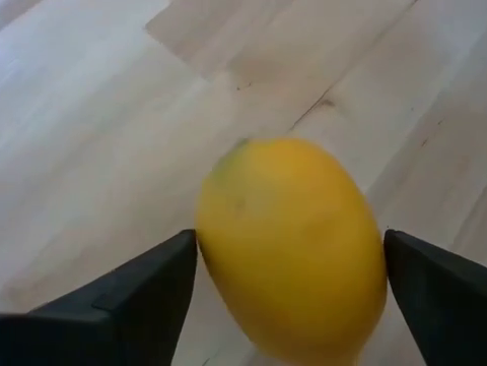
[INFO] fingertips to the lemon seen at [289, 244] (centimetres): 2.1
